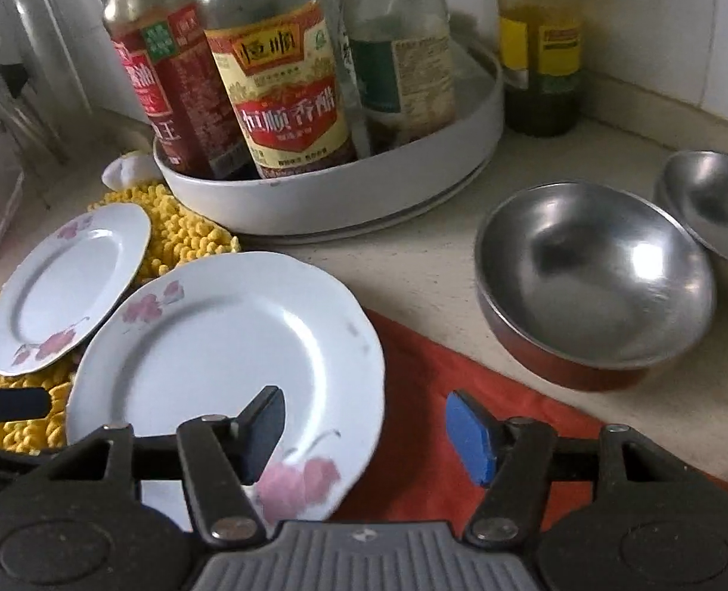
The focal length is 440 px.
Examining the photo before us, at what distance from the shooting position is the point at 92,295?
0.273 meters

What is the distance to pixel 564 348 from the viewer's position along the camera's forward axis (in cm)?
18.1

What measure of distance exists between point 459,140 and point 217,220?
0.166 meters

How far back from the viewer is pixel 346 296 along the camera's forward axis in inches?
8.95

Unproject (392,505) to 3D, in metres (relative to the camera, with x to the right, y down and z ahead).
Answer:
(0.012, 0.088, 0.171)

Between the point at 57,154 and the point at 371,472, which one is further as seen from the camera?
the point at 57,154

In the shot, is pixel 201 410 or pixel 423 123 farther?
pixel 423 123

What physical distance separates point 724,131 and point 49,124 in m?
0.666

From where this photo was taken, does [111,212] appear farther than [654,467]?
Yes

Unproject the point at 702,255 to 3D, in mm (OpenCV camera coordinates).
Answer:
(158, -18, 162)

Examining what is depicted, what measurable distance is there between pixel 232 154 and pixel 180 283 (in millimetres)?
99

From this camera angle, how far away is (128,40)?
20.3cm

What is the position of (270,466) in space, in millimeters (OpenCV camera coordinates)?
(-42, 77, 186)

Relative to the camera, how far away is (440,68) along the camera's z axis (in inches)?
8.94

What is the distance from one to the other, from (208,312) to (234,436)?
16.0 cm

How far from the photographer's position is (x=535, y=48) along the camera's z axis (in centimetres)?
27.5

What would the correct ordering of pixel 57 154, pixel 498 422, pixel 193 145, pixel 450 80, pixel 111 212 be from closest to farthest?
pixel 498 422 < pixel 450 80 < pixel 193 145 < pixel 111 212 < pixel 57 154

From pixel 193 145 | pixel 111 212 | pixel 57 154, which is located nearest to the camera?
pixel 193 145

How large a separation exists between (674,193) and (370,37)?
0.645ft

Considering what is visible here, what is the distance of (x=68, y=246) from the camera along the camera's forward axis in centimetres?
32.4

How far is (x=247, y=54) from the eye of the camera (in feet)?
0.613

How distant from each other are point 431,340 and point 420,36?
164mm

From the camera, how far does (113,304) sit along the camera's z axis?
247mm
